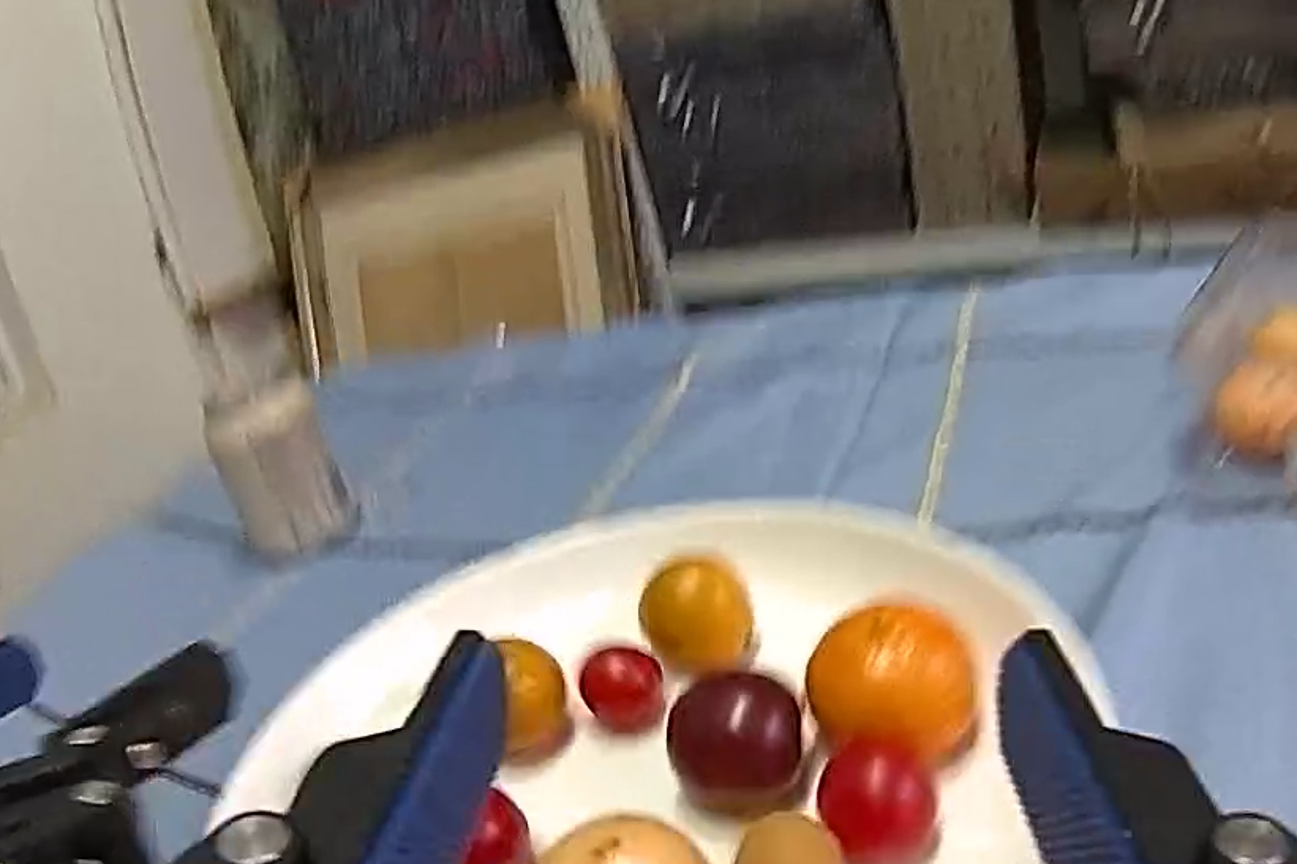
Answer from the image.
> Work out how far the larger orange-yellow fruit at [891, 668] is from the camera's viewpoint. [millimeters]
~249 millimeters.
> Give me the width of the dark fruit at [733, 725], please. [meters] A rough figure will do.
~0.04 meters.
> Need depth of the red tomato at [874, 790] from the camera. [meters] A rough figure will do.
~0.22 meters.
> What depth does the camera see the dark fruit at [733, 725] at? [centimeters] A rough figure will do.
~25 centimeters.
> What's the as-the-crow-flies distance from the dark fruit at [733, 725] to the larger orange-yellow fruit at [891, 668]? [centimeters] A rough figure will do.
~4 centimeters.
